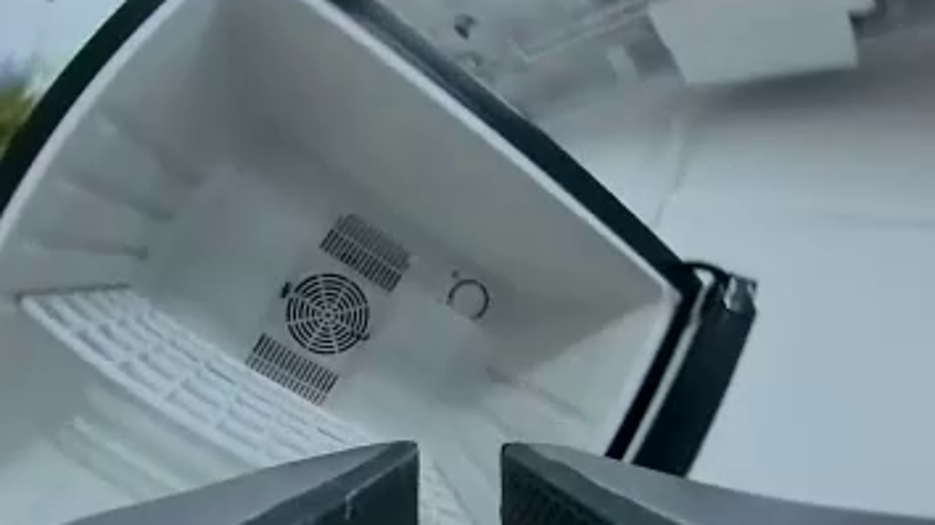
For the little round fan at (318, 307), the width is 8 cm.
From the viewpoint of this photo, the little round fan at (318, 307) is 38 cm away.
